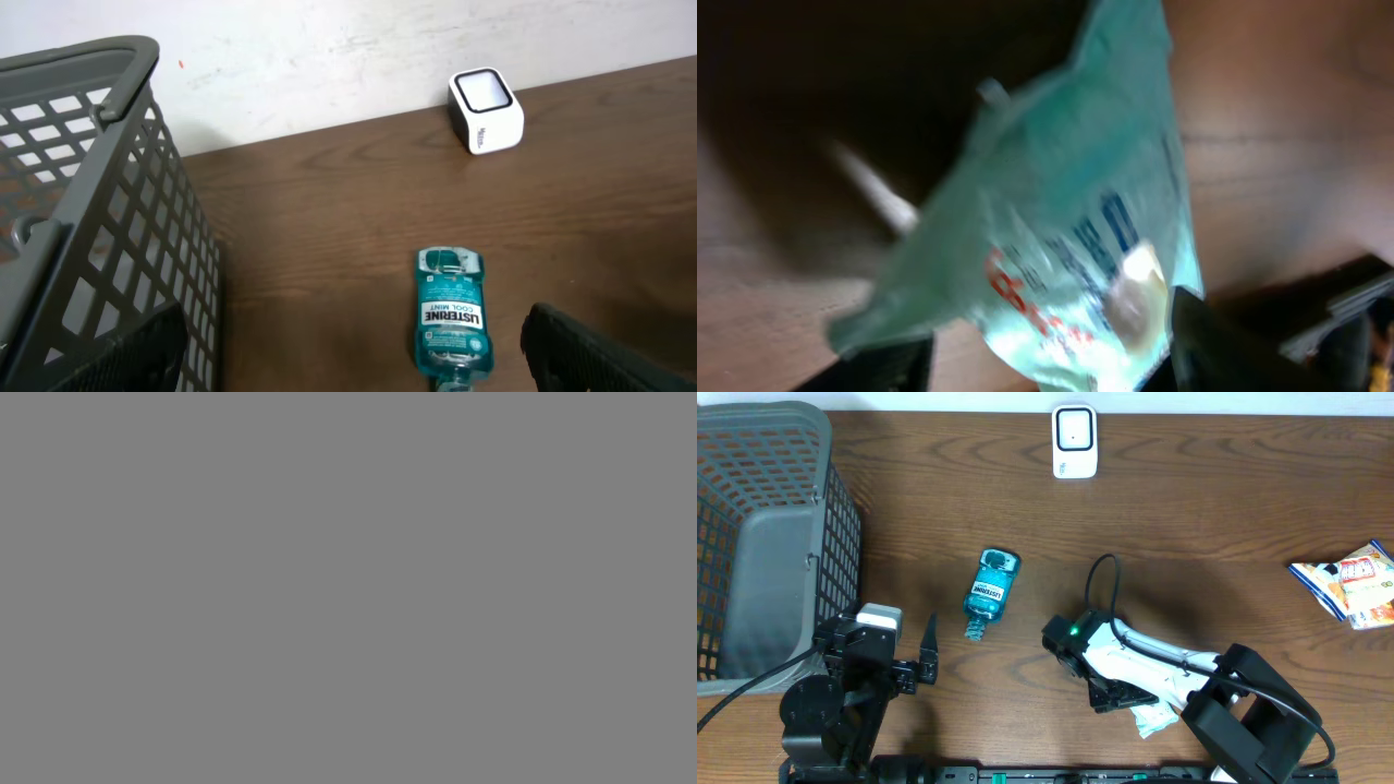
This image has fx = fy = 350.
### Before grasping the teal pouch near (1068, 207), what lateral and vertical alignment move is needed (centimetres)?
0.5 cm right / 4.3 cm up

